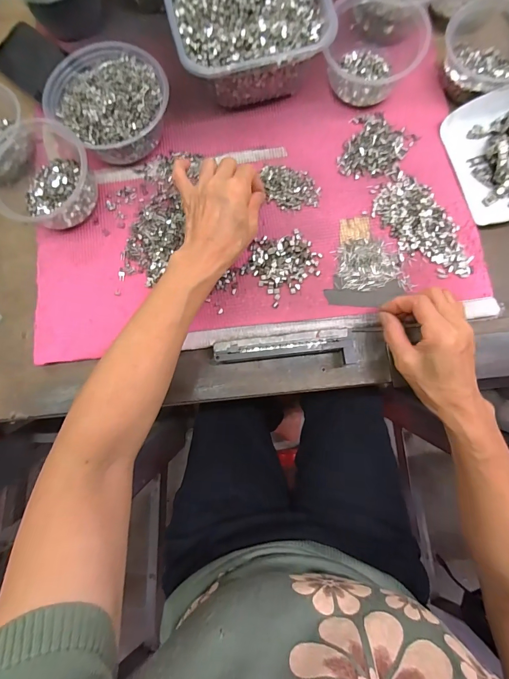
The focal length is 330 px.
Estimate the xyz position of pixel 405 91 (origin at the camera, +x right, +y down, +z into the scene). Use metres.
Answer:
(0.187, -0.307, 0.415)

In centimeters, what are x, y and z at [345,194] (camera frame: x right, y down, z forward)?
(11.0, -17.5, 40.4)

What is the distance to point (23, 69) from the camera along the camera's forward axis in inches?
20.45

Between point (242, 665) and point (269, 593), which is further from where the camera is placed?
point (269, 593)

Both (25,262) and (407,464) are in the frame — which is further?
(407,464)

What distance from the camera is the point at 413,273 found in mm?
385

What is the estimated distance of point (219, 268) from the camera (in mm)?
329

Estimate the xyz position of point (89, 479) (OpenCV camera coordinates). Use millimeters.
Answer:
(-126, 108, 257)

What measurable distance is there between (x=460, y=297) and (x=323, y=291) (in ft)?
0.50

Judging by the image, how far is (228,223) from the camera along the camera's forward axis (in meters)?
0.33

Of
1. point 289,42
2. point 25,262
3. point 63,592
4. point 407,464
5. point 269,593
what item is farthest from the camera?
point 407,464

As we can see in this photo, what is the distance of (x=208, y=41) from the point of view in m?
0.36

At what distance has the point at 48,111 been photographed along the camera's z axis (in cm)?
37.4

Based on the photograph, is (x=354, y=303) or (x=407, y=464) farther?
(x=407, y=464)

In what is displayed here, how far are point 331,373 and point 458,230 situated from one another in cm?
22.3

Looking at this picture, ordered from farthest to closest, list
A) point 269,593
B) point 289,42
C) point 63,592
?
point 289,42 > point 269,593 > point 63,592

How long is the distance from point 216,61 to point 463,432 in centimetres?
45.0

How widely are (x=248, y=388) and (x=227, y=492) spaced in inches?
9.72

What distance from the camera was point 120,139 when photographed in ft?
1.22

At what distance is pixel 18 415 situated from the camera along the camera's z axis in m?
0.38

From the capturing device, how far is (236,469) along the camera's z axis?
554 mm

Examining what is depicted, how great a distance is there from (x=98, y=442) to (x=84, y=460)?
1.6cm

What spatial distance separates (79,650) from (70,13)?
669 millimetres
